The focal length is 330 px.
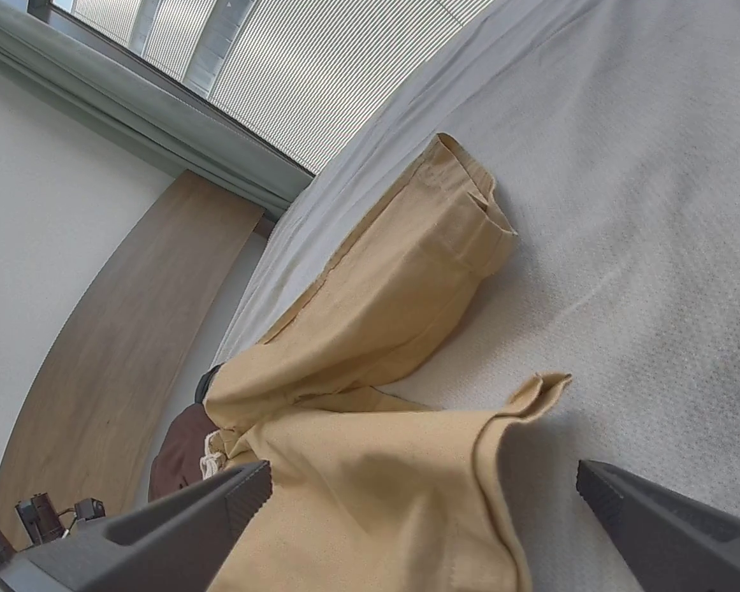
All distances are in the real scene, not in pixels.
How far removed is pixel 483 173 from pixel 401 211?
0.095 metres

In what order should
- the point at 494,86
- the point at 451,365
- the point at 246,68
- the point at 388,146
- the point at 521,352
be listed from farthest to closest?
the point at 246,68 > the point at 388,146 > the point at 494,86 > the point at 451,365 > the point at 521,352

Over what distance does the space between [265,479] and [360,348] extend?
0.087 meters

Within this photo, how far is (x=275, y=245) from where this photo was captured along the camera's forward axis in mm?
1094

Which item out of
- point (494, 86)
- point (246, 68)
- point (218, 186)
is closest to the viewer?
point (494, 86)

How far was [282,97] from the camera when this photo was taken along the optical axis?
113.6cm

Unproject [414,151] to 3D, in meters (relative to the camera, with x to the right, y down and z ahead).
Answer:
(0.052, -0.179, 0.388)

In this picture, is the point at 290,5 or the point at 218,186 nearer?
the point at 290,5

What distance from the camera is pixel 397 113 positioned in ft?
2.102

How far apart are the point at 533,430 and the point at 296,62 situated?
4.313 ft

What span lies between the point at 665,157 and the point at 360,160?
631 mm

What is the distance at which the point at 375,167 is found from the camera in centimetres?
50.6

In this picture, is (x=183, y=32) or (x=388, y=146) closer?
(x=388, y=146)

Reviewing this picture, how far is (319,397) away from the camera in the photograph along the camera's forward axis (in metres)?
0.212

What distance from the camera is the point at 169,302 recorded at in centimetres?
104.5

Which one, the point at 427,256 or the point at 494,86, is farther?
the point at 494,86

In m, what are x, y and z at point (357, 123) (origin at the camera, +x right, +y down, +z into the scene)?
(-0.060, -0.647, 1.173)

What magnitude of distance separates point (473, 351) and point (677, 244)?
0.098 metres

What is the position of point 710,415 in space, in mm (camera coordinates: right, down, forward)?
(90, 33, 56)

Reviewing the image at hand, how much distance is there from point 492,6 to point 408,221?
2.452 feet

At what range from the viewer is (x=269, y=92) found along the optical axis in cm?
112.4

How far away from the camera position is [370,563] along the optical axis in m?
0.127

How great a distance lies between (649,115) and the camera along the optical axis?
4.50 inches
